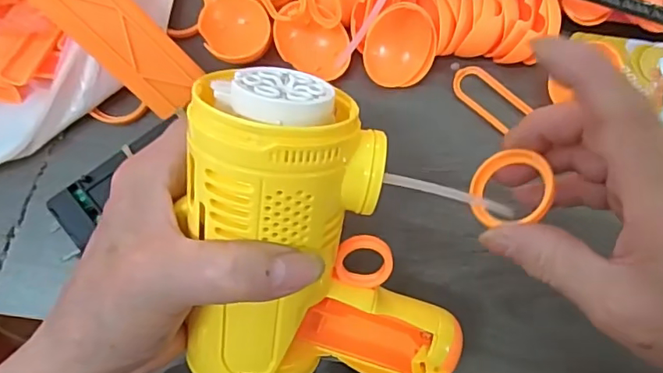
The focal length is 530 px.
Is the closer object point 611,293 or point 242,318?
point 611,293

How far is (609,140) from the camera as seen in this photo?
0.531 feet

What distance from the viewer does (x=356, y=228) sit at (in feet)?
0.928

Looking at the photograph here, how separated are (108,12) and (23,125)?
7.7cm

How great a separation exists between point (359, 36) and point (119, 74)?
0.120 m

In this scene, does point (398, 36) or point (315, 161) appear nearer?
point (315, 161)

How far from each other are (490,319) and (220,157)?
0.591 feet

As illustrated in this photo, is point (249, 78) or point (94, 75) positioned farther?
point (94, 75)

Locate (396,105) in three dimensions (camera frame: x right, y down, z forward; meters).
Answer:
(0.037, -0.045, 0.298)

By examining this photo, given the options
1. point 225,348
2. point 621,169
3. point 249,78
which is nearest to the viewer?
point 621,169

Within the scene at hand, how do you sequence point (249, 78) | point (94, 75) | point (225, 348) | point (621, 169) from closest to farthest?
point (621, 169), point (249, 78), point (225, 348), point (94, 75)

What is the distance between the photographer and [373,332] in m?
0.256

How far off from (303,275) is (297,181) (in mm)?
32

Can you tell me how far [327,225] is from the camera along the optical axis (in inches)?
7.70

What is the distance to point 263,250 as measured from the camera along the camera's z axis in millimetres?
178

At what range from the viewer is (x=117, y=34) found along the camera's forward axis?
0.265 m

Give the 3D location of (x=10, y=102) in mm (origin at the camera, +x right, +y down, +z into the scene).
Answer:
(-161, -42, 294)

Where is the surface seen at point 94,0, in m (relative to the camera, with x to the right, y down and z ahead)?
(-0.105, -0.083, 0.257)

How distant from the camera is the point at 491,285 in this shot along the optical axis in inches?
11.08

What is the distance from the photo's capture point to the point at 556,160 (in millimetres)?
212

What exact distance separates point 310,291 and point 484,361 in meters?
0.127

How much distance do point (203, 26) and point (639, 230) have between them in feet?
0.760

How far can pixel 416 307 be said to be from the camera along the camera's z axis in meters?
0.234
